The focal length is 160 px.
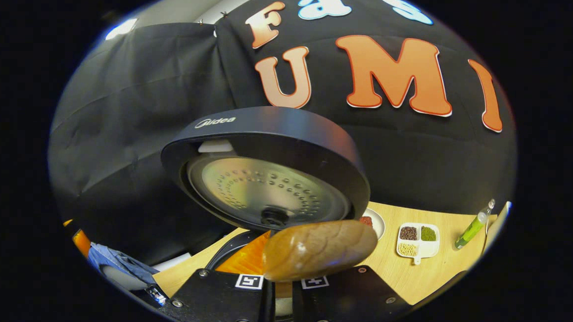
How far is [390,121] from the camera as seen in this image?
423 mm

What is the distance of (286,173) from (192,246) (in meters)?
0.94

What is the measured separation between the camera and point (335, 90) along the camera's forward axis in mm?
484

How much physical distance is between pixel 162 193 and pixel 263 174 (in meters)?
0.80

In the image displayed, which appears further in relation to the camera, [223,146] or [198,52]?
[198,52]

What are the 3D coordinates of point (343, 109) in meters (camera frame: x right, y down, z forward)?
(0.201, -0.203, 0.502)

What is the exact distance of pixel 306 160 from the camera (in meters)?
0.09

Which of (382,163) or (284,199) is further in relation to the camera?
(382,163)

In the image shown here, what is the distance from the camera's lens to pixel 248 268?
0.279ft

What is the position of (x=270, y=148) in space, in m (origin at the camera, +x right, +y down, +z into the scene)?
(-0.009, -0.007, 0.084)

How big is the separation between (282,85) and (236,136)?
0.61 m

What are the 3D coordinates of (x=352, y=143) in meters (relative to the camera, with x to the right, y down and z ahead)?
(0.045, -0.013, 0.101)

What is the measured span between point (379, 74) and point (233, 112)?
0.51m

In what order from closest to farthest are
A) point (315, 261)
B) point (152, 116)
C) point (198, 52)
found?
point (315, 261), point (152, 116), point (198, 52)

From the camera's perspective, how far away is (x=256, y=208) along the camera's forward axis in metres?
0.20

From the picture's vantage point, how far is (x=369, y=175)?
21.90 inches

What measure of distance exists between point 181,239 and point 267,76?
1.03 m

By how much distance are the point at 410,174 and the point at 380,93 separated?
0.34 m

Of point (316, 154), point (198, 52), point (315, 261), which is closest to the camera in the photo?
point (315, 261)

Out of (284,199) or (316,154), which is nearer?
(316,154)

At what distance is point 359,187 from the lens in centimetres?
9.6

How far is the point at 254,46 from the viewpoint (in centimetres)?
56.2

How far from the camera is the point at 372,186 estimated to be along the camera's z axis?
56.3 centimetres
